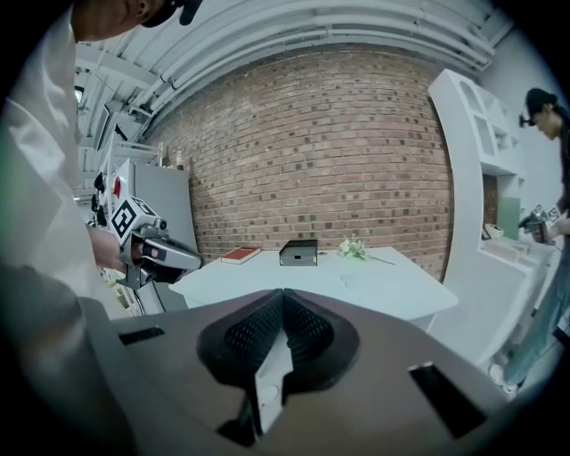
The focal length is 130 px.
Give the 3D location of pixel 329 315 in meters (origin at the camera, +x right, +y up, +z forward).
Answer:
(0.023, -0.047, 0.061)

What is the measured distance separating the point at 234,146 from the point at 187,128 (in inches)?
30.06

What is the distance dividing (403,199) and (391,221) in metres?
0.168

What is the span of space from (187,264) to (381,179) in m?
1.008

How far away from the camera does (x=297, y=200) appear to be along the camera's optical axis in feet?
2.941

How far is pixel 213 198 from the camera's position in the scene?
1078mm

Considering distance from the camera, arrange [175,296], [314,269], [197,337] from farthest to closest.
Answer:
1. [175,296]
2. [314,269]
3. [197,337]

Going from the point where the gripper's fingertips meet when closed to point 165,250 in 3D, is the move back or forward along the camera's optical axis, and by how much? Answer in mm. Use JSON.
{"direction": "forward", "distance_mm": 68}

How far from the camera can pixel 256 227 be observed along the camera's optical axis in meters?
1.008

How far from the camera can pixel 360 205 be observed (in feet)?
2.604

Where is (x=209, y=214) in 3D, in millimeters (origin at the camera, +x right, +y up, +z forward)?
(-688, 103, 1115)

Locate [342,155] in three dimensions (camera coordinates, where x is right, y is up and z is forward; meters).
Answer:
(0.361, 0.451, 0.770)

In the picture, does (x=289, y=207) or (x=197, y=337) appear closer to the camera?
(x=197, y=337)

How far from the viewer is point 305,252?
0.724 meters

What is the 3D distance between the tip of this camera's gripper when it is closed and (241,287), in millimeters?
520

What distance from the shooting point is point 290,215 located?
0.925m

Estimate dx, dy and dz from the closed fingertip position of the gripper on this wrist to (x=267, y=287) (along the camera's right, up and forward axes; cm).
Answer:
(-7.0, -20.3, 42.1)

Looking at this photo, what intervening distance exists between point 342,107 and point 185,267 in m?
1.159

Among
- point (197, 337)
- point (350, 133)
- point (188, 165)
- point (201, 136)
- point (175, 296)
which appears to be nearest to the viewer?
point (197, 337)

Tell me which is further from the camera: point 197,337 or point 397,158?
point 397,158

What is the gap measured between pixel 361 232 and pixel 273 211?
2.010ft

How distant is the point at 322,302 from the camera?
0.077 metres

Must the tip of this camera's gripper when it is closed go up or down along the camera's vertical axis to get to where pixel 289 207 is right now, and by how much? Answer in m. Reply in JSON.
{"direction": "up", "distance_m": 0.175}

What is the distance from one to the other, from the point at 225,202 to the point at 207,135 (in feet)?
2.245

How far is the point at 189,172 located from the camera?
111.7 centimetres

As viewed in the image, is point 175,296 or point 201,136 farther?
point 201,136

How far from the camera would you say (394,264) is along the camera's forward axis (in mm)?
547
